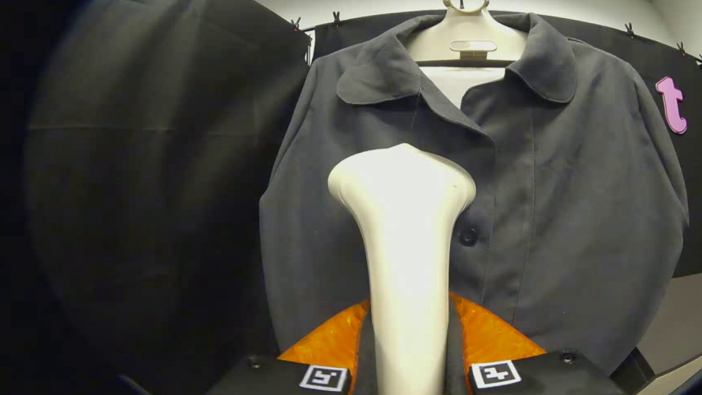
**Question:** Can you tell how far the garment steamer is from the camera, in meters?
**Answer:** 0.125 m

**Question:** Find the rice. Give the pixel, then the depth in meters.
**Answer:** No rice in view

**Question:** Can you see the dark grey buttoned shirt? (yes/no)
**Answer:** Yes

